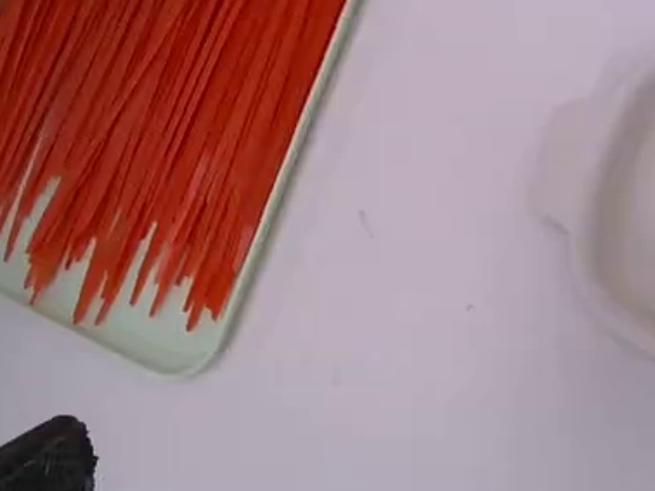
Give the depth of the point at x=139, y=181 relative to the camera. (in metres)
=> 0.428 m
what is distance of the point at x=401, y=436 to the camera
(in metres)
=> 0.353 m
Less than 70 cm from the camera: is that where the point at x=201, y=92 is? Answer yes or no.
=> Yes
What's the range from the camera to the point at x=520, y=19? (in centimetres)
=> 35.5 cm
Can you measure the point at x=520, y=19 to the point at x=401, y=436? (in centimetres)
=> 23.0 cm
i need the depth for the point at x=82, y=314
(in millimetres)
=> 435 mm
